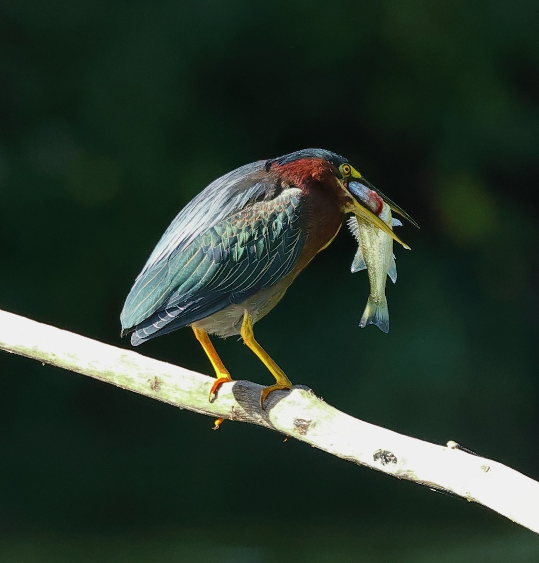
pixel (378, 436) camera distance (cm): 94.3
the green heron depth from viewpoint (cm): 111.2
depth of pixel (327, 175) (cm): 111.3
pixel (190, 216) behind pixel (378, 463) (depth) (cm): 21.8
straight-line distance pixel (190, 216) to the green heron at pixel (247, 250) (cm): 7.3
